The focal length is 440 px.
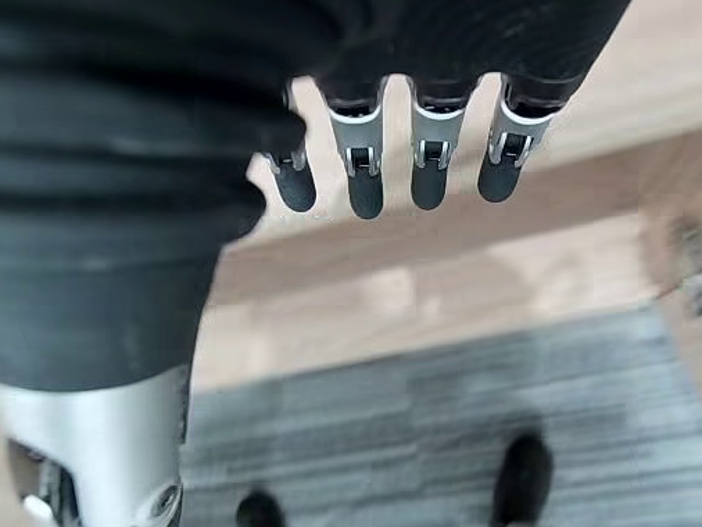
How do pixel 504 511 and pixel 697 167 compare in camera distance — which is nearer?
pixel 697 167

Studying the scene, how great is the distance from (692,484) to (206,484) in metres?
0.679

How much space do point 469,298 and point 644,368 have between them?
0.807 ft

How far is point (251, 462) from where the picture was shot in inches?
26.19

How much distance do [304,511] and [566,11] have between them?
698 millimetres

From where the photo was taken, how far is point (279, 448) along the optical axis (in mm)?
660

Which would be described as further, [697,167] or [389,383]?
[389,383]

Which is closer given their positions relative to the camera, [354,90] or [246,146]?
[246,146]

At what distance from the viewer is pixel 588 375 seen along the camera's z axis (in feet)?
1.903

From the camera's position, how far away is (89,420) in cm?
7.1

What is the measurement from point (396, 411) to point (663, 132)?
517 millimetres

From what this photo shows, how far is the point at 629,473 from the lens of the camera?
0.538 meters

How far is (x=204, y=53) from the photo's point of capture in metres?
0.049

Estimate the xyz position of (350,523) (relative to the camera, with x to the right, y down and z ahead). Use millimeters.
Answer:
(-2, 378, 606)

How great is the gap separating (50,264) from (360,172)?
126 mm

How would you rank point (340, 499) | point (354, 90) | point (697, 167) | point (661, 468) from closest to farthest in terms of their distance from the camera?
point (354, 90), point (697, 167), point (661, 468), point (340, 499)

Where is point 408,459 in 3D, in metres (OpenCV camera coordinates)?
(0.083, 0.283, 0.609)

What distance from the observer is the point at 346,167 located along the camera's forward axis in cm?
16.0

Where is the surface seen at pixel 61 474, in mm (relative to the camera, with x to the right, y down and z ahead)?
(-53, 38, 76)

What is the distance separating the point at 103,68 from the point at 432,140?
11.8 cm

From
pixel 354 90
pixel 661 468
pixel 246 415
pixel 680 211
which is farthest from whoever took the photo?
pixel 246 415

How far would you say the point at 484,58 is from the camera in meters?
0.081

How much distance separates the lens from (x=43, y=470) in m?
0.075
